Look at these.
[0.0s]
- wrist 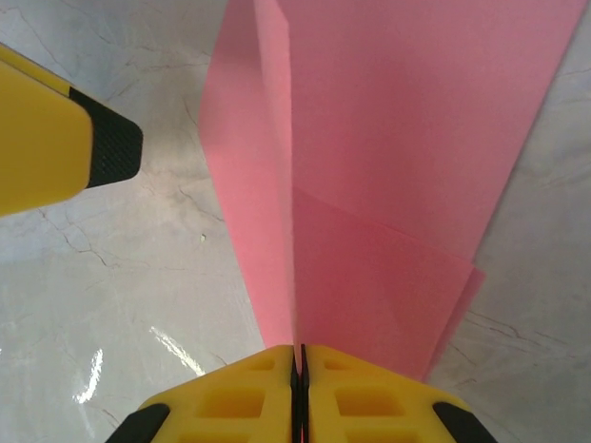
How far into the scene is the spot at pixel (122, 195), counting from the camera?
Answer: 15 cm
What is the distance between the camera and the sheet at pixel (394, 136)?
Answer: 9 cm
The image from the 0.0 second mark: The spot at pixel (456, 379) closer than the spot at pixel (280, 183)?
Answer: yes
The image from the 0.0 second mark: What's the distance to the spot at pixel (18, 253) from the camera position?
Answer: 19 cm
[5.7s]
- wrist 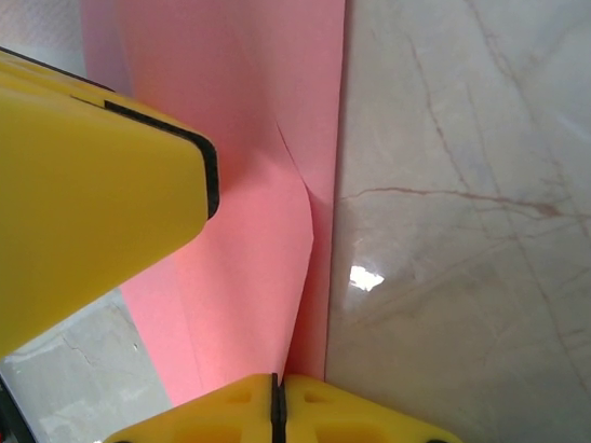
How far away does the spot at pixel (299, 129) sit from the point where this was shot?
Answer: 8 cm
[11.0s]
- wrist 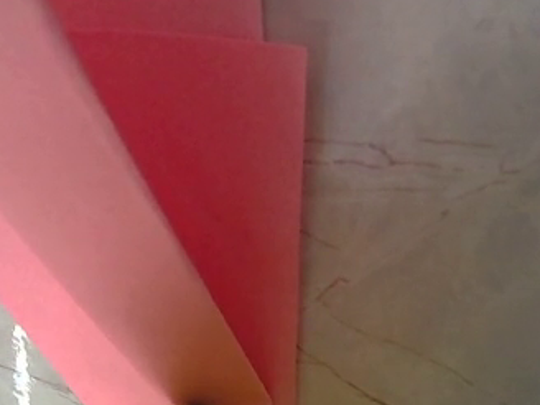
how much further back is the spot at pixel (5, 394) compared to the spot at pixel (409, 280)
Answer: 5 cm
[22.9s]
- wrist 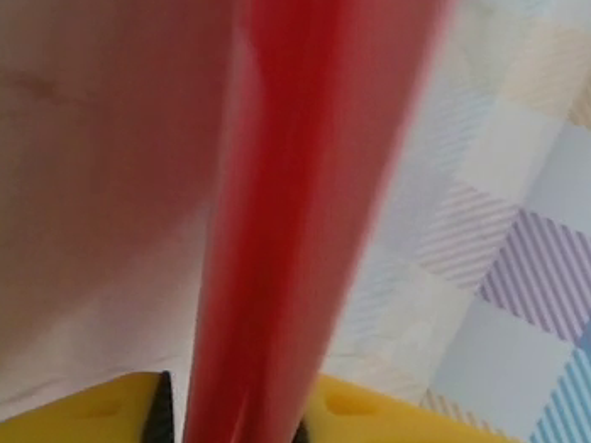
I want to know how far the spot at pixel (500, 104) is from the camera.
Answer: 32 cm
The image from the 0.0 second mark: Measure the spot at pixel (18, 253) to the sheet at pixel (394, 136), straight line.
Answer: 20 cm
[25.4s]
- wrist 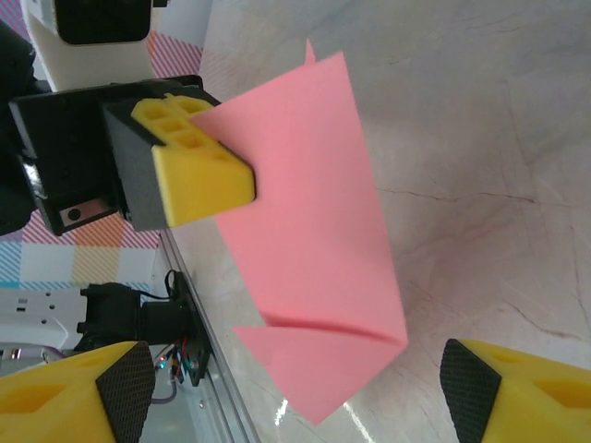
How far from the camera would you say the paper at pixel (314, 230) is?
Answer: 13 cm
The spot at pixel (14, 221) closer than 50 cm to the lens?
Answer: yes
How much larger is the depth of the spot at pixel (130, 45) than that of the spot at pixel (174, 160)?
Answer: 3 cm
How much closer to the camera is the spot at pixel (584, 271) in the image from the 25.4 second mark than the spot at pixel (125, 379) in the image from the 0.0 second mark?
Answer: 2 cm
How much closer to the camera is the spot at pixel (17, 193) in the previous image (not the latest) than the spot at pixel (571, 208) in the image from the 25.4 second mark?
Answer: 5 cm
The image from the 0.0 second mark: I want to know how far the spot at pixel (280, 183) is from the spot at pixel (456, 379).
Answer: 7 cm
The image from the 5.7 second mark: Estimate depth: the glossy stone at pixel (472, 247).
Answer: 6 cm
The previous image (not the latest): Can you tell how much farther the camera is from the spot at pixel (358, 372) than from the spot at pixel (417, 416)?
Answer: 23 cm
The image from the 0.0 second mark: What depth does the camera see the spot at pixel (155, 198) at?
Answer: 14 cm
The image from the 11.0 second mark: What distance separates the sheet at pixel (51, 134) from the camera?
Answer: 8 cm
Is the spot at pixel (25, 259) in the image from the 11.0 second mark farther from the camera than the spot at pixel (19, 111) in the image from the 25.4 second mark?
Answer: no
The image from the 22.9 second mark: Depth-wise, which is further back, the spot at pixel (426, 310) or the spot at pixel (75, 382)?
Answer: the spot at pixel (426, 310)
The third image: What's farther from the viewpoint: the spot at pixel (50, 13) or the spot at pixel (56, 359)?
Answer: the spot at pixel (56, 359)
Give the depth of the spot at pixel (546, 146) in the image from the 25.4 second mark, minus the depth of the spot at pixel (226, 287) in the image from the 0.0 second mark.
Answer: 2 cm
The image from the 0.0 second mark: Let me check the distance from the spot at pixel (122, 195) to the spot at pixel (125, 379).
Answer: 8 cm
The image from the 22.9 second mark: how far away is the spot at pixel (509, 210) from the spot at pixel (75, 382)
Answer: 42 cm
